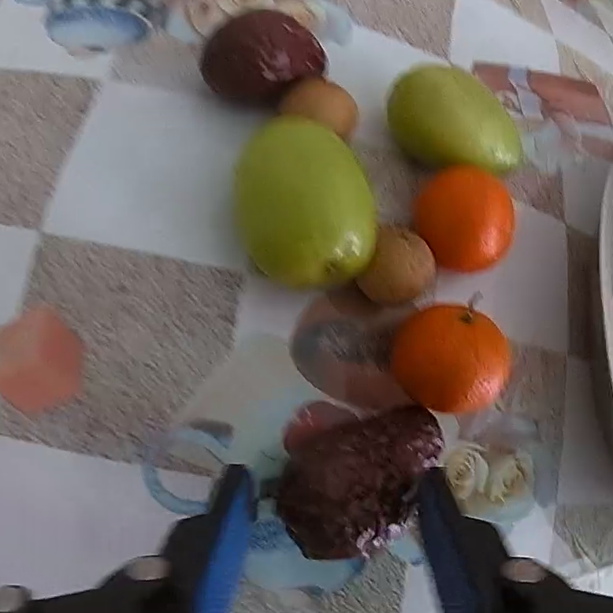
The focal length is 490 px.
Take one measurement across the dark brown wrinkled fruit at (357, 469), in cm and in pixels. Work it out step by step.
True span ≈ 3.3 cm
Edges: (343, 425), (383, 544)
Apparent span = √((383 − 343)² + (544 − 425)²) = 126 px
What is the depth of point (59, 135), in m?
0.131
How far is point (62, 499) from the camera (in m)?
0.117
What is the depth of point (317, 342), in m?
0.150
